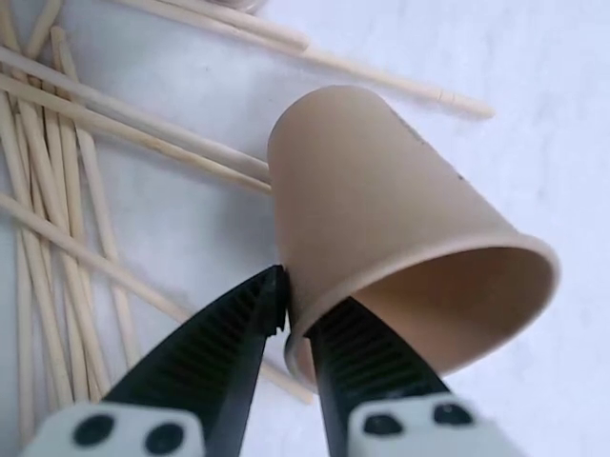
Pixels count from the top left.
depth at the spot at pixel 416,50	20 centimetres
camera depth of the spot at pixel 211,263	19 centimetres
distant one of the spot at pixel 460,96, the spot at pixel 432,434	the spot at pixel 460,96
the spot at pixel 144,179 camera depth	19 centimetres
